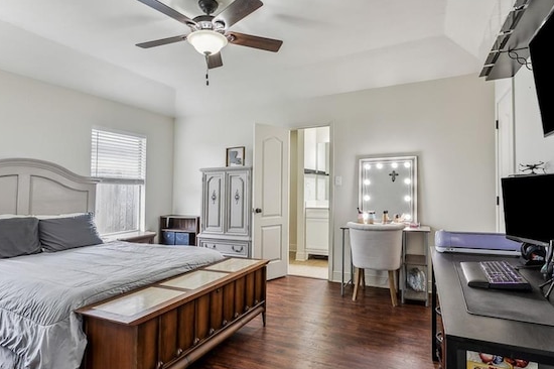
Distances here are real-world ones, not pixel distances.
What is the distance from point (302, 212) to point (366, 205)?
1.88 m

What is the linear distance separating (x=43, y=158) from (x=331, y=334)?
3865mm

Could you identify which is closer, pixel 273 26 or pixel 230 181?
pixel 273 26

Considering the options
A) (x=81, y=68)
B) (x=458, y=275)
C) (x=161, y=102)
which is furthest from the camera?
(x=161, y=102)

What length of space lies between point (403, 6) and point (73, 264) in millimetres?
3648

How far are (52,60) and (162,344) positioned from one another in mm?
3550

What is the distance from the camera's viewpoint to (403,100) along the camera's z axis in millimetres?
4223

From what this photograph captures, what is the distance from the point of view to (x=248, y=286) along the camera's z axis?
281 centimetres

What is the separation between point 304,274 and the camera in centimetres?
489

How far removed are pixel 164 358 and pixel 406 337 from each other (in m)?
2.03

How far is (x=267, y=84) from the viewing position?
15.6ft

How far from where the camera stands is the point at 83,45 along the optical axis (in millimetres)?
3657

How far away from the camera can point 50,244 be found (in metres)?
3.08

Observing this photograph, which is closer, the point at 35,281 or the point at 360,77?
the point at 35,281

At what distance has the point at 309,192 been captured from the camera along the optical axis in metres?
6.59

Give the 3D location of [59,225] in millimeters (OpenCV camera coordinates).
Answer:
(-2283, 432, 3250)

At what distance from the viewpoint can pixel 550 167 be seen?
1841 millimetres

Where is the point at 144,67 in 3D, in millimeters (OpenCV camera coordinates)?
(-1811, -1598, 4317)

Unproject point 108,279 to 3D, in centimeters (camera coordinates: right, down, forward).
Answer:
(-114, 64, 207)

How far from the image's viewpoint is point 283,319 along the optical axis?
3105 mm

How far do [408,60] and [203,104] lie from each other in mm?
3233

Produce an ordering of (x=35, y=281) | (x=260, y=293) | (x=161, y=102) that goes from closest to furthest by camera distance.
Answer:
(x=35, y=281)
(x=260, y=293)
(x=161, y=102)

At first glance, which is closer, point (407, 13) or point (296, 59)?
point (407, 13)
